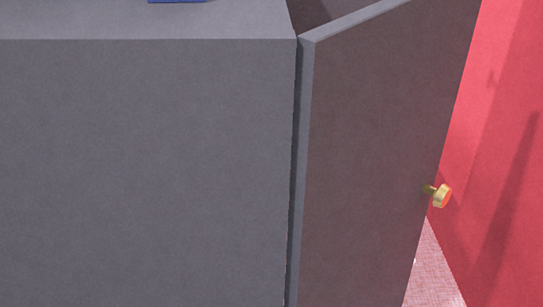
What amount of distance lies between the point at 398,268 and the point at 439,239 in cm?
55.3

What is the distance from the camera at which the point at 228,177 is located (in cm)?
35.3

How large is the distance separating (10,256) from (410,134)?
346 millimetres

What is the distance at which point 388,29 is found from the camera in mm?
355

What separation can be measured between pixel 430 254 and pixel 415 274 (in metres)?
0.054

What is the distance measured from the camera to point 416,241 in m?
0.640

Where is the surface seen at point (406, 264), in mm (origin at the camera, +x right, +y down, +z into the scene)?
(174, 143, 648)

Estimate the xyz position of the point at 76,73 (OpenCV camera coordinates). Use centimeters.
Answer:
(-11.3, -4.7, 30.1)

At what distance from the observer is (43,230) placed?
1.213 feet

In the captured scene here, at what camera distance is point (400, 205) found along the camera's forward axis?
0.532 meters

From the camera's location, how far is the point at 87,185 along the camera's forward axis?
0.349 meters

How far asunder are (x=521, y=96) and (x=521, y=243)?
9.15 inches

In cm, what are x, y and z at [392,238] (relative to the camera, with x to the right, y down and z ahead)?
(13.4, 9.4, 55.8)

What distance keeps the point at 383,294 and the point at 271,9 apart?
0.419 meters

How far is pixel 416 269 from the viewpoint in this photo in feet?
2.565

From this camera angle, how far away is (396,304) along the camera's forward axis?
2.283ft

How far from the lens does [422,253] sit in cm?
80.9

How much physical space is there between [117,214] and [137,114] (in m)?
0.085
